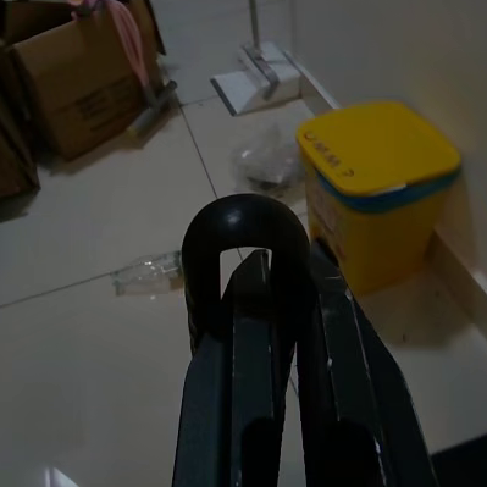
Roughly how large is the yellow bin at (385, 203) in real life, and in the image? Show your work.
Physical span ≈ 32.4 cm
Edges: (371, 102), (397, 281)
Span in pixels = √((397 − 371)² + (281 − 102)²) = 181 px
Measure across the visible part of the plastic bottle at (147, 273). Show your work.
Physical span ≈ 7.2 cm
Edges: (144, 258), (151, 293)
Span in pixels = √((151 − 144)² + (293 − 258)²) = 36 px
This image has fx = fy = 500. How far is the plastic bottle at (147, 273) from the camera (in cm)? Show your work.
Distance = focal length × physical span / span in pixels = 500 × 7.2 / 36 = 100.0 cm
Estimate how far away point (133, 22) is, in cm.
113.7
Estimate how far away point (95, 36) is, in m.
1.114
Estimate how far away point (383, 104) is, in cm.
87.1
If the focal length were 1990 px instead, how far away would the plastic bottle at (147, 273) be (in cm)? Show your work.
Distance = focal length × physical span / span in pixels = 1990 × 7.2 / 36 = 398.0 cm
